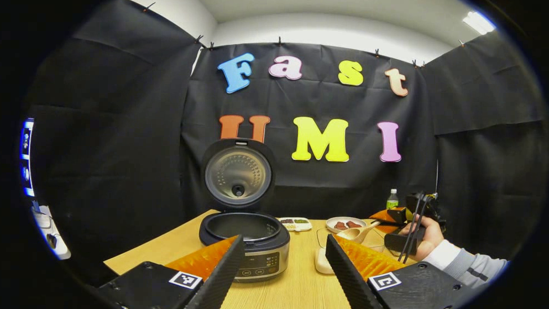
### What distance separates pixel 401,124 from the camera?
90.0 centimetres

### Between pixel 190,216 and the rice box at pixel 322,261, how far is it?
94.3 centimetres

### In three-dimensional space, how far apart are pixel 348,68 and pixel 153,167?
140.8 centimetres

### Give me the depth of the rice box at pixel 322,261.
36.8 centimetres

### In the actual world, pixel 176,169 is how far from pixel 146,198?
29.0 centimetres

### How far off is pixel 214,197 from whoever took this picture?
48.1 centimetres

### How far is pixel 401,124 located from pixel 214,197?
113.1 centimetres

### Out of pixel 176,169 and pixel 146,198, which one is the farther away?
pixel 176,169

